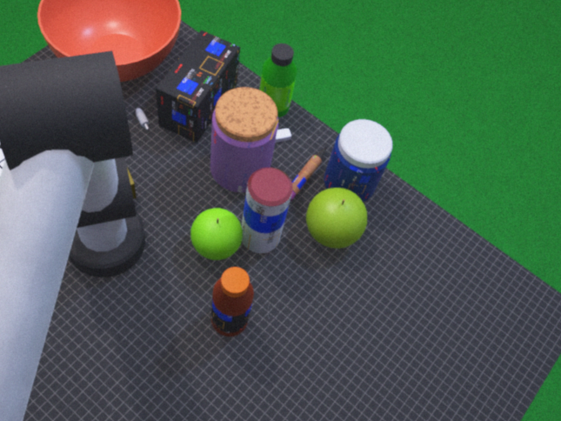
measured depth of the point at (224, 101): 787 millimeters
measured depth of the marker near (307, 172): 891 millimeters
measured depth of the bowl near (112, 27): 991 millimeters
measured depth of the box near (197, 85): 858 millimeters
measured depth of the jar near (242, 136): 767 millimeters
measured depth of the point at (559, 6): 2575 millimeters
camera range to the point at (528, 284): 864 millimeters
